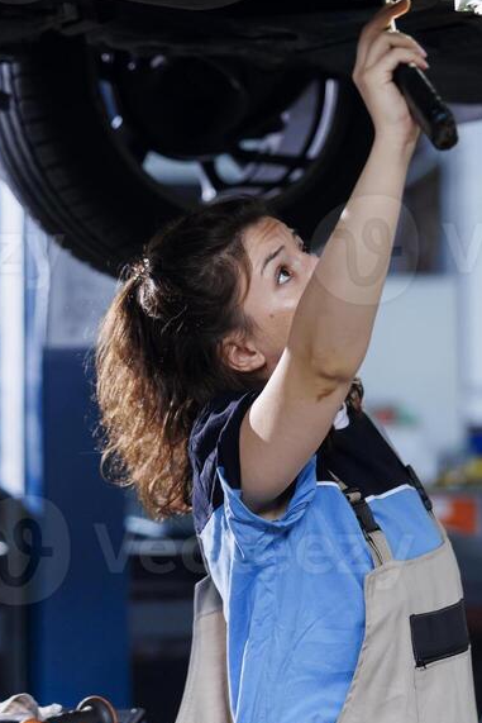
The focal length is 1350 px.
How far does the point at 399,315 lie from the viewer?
1112cm

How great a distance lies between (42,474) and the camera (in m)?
3.08

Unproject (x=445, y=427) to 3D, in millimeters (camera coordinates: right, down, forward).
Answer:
(1685, 539, 11127)

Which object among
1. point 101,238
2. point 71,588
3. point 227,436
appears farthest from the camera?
point 71,588

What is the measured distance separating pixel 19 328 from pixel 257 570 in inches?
75.5

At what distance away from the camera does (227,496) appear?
4.79 feet

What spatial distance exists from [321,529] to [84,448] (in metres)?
1.65

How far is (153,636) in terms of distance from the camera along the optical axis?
3.43m

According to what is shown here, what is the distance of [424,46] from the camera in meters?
2.06

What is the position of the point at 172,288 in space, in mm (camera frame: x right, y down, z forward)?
(-85, -91, 1668)

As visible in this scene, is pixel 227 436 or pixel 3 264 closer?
pixel 227 436

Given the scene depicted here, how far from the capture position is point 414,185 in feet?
49.0

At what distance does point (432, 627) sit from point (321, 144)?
1.24 meters

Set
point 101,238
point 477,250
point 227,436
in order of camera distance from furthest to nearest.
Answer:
point 477,250
point 101,238
point 227,436

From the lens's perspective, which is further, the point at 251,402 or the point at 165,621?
the point at 165,621

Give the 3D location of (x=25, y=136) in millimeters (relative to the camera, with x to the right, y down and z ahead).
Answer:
(-380, -397, 2361)

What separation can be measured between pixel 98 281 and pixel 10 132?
658 mm

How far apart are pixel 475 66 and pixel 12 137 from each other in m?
0.83

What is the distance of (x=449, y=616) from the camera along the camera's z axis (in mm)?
1555

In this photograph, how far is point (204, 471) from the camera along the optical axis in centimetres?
152

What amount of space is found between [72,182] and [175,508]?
31.1 inches

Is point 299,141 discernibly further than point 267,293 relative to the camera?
Yes

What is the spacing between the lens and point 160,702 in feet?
11.2
